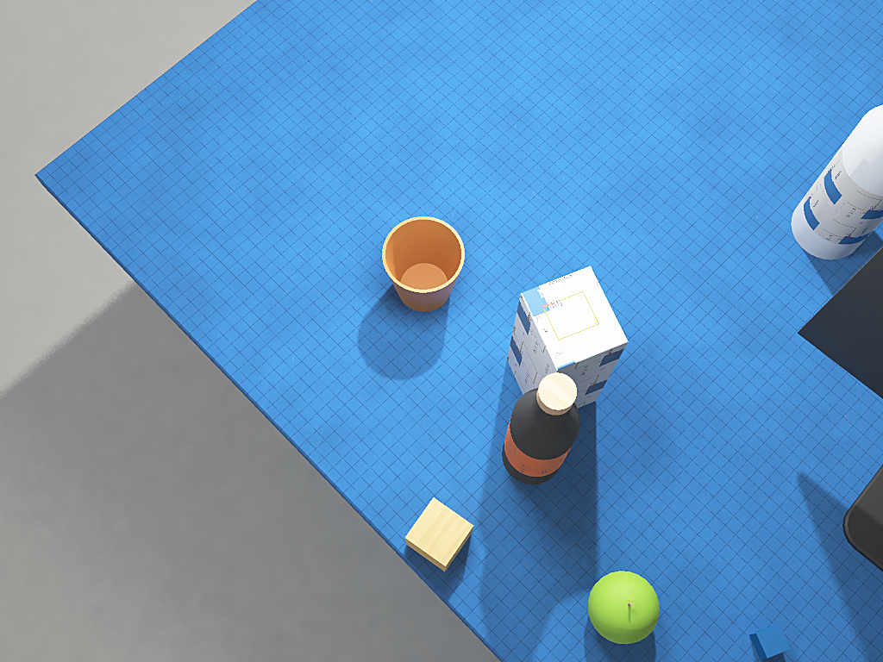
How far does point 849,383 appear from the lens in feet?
3.518

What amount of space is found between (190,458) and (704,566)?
989 mm

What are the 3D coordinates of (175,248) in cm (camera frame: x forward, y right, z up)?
(111.6, -28.1, 8.7)

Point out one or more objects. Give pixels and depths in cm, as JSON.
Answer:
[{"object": "block", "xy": [439, 534], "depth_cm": 97.5}, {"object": "cube", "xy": [769, 641], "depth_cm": 96.7}]

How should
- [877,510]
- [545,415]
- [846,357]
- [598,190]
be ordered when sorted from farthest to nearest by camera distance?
[598,190] > [877,510] > [846,357] > [545,415]

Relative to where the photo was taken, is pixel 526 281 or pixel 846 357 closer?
pixel 846 357

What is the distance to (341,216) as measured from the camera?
1.129 metres

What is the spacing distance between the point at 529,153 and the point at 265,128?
29.2cm

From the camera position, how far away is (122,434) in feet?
5.755

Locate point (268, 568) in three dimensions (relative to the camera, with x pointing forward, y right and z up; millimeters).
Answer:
(1685, -276, -379)

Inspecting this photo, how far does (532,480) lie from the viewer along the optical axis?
1017mm

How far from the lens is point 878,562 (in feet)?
3.295

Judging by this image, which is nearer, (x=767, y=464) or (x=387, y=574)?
(x=767, y=464)

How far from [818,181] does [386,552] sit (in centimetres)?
93.8

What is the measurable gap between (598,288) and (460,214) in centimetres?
27.1

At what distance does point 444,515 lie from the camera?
38.61 inches

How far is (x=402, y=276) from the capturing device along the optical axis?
1.102m

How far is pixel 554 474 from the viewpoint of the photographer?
1032 millimetres
